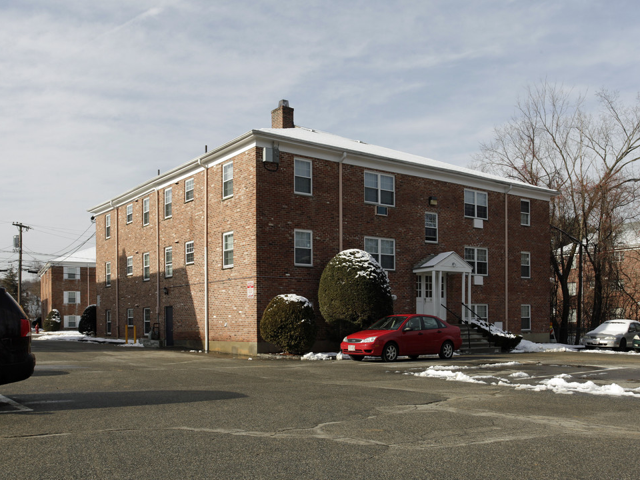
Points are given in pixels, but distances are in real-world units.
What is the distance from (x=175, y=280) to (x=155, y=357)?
780 centimetres

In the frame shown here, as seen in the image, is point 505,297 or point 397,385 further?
point 505,297

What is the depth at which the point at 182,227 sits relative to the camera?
89.8 ft

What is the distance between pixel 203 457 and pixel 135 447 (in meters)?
0.84

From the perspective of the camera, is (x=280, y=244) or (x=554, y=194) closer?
(x=280, y=244)

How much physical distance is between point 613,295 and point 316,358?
29098mm

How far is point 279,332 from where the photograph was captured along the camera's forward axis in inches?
805

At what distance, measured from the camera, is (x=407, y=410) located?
9.10 meters

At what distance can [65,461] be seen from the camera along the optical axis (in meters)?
5.78

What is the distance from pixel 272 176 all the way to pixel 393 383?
11487 millimetres

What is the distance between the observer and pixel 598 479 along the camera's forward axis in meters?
5.34

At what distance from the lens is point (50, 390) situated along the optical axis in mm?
10956

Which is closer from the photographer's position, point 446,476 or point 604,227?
point 446,476

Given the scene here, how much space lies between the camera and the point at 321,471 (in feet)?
18.1

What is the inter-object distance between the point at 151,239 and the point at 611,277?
27.7 meters

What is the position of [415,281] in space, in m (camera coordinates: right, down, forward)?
(3.98, 1.74, 26.47)

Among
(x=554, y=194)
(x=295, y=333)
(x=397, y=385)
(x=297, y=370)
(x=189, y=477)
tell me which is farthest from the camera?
(x=554, y=194)

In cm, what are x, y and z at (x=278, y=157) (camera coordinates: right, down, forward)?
(-149, -298, 2259)

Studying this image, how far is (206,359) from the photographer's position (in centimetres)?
2018

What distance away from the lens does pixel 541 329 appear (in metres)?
31.9

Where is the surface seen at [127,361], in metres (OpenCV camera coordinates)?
(-5.61, 3.55, 18.34)

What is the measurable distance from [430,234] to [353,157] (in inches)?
207

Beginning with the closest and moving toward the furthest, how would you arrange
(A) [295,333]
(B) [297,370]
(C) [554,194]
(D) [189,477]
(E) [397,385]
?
1. (D) [189,477]
2. (E) [397,385]
3. (B) [297,370]
4. (A) [295,333]
5. (C) [554,194]
